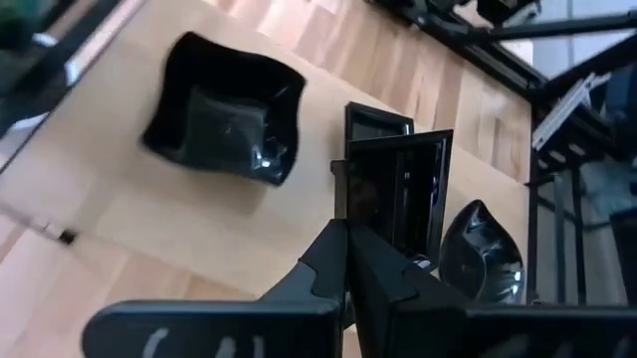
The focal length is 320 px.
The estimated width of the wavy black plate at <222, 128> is nine centimetres.
